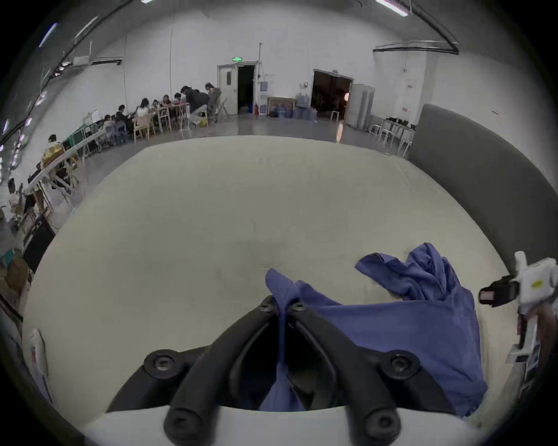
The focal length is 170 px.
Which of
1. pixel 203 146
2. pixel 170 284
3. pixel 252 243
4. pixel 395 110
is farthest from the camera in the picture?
pixel 395 110

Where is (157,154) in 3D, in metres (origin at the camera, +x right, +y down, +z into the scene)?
(-0.665, -0.376, 0.696)

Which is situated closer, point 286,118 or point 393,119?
point 393,119

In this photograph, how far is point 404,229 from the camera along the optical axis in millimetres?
375

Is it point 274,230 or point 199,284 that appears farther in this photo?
point 274,230

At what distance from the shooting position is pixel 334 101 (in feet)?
17.902

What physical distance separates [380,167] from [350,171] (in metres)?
0.266

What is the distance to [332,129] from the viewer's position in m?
4.416

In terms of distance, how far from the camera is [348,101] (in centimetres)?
508.7

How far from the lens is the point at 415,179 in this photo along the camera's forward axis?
0.684 meters

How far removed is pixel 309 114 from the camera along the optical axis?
494.0 centimetres

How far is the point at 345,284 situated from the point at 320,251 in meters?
0.080

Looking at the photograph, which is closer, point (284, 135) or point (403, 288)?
point (403, 288)

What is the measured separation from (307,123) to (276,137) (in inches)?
189.63

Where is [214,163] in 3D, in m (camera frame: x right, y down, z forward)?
(-0.250, -0.231, 0.582)

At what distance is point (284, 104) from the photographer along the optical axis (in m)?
4.937

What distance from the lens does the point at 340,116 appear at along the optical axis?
5948 millimetres

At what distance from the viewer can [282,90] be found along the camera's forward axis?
190.10 inches

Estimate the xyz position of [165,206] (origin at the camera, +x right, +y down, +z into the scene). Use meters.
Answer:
(-0.308, -0.048, 0.381)

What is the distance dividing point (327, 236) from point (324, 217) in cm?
6.2

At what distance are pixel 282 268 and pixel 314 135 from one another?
12.722ft

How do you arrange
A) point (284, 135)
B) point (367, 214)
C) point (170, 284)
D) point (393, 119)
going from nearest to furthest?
point (170, 284)
point (367, 214)
point (284, 135)
point (393, 119)

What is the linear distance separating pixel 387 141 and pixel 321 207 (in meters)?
5.880
